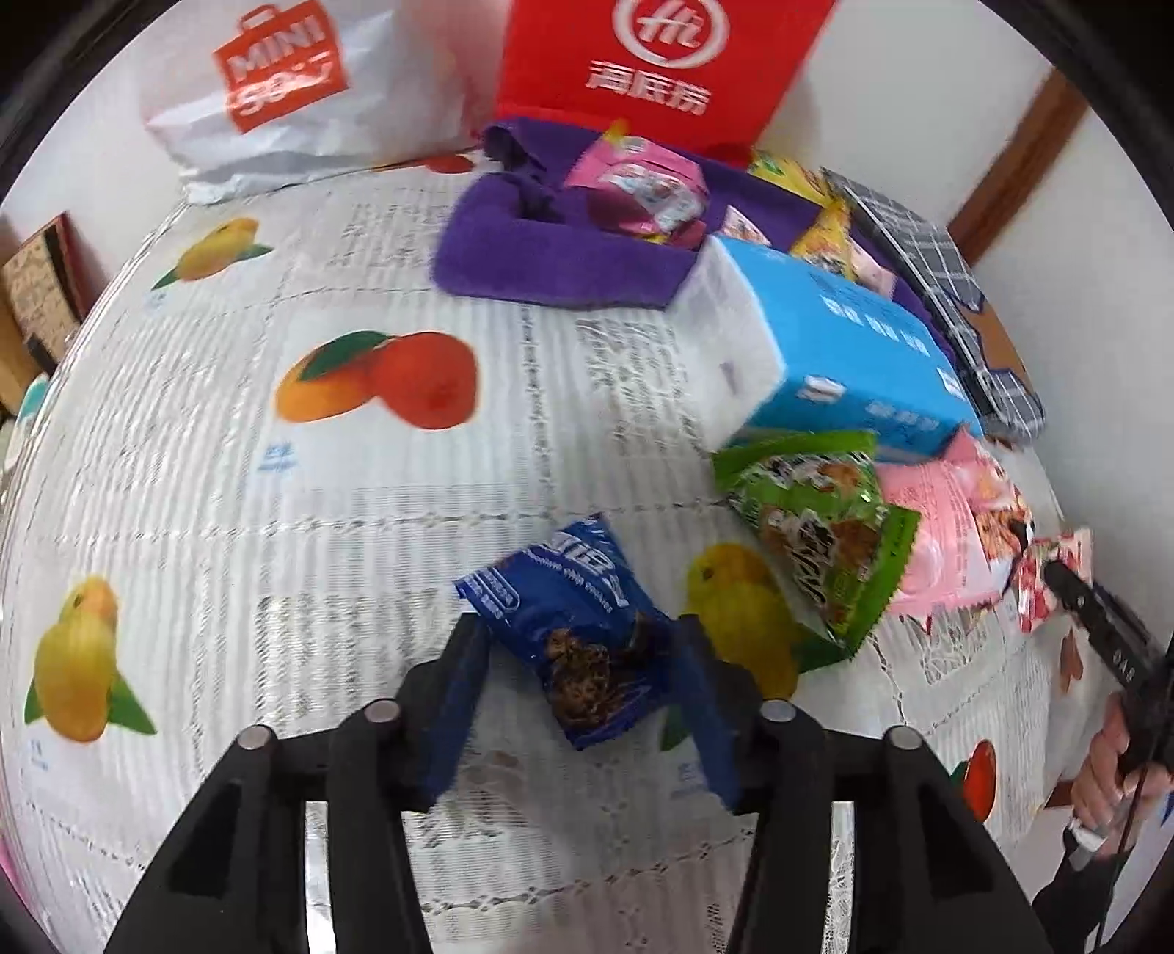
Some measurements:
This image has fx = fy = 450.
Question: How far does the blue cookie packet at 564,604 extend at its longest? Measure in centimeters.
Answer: 5.6 centimeters.

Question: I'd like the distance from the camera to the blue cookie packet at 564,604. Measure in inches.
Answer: 4.4 inches.

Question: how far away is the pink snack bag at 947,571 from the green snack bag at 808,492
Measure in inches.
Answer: 2.8 inches.

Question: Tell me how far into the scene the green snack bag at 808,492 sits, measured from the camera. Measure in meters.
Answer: 0.131 meters.

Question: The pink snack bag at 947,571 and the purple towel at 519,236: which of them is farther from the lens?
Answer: The purple towel.

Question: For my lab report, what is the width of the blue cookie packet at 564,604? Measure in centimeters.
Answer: 3.6 centimeters.

